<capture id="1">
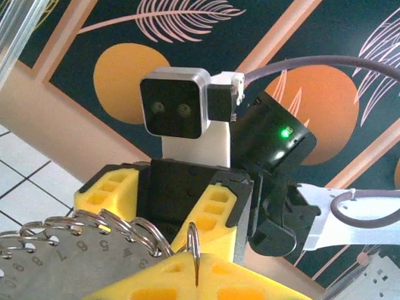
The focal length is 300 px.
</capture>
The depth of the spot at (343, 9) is twenty-four inches.
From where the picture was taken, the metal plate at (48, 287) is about five inches away.
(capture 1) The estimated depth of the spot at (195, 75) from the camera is seven inches.
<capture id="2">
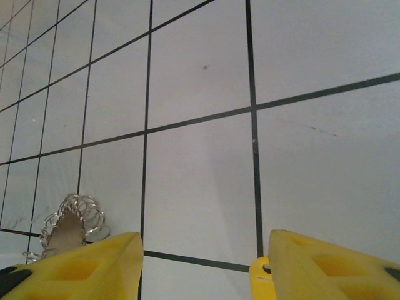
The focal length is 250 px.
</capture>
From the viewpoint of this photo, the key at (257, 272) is five inches away.
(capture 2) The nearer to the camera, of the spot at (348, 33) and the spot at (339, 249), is the spot at (339, 249).
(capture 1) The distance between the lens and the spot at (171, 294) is three inches.
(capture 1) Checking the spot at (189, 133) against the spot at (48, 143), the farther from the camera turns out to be the spot at (48, 143).
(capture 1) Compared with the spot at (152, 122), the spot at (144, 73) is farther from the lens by eighteen inches.
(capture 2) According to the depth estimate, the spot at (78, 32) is thirteen inches from the camera.
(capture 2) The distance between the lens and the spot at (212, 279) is six inches.
